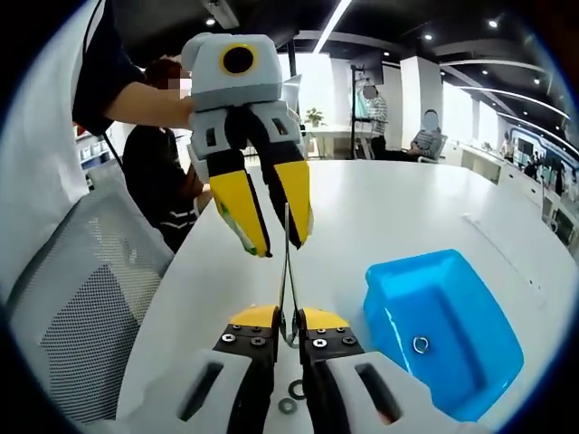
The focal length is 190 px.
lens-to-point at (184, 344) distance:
0.14 m.
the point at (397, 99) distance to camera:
3.11 m.
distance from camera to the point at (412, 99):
2.77 m.
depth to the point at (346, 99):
3.29 m.
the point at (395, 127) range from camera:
3.46 m.
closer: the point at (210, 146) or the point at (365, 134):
The point at (210, 146).
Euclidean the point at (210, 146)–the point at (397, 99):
4.69 m.
